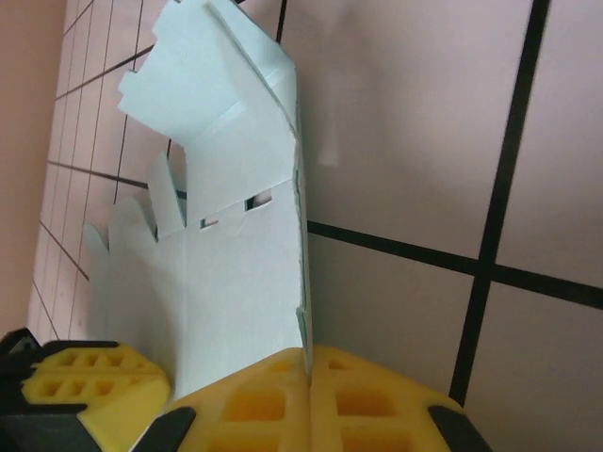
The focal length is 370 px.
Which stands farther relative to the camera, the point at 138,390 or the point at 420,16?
the point at 138,390

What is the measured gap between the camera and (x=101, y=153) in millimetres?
356

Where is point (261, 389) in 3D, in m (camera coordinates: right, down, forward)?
(-0.008, 0.030, 0.071)

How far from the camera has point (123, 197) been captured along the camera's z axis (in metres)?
0.29

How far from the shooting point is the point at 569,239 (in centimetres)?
7.4

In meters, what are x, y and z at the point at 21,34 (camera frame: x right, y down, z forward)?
(-0.462, -0.323, 0.609)

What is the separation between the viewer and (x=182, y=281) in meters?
0.20

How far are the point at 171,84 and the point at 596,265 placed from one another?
15.2 cm

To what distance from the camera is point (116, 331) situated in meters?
0.28

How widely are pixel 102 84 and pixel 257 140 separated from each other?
311mm

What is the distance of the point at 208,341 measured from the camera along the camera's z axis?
175 millimetres

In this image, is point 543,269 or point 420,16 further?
point 420,16

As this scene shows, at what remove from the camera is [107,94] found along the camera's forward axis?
35.5 centimetres

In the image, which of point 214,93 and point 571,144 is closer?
point 571,144

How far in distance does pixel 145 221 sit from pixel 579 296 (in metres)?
0.23

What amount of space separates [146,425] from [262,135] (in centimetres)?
15.3

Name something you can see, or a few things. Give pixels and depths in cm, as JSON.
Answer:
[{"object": "pale aqua creased-card paper box", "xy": [236, 282], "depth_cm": 16.0}]

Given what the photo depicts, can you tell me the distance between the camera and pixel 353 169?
0.388 ft
